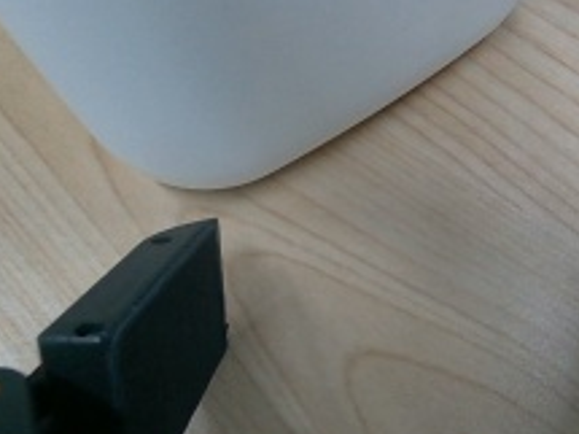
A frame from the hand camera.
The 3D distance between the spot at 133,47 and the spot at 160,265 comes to 1.2in.
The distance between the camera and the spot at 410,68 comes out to 4.6in.
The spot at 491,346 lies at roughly 3.9in from the camera.
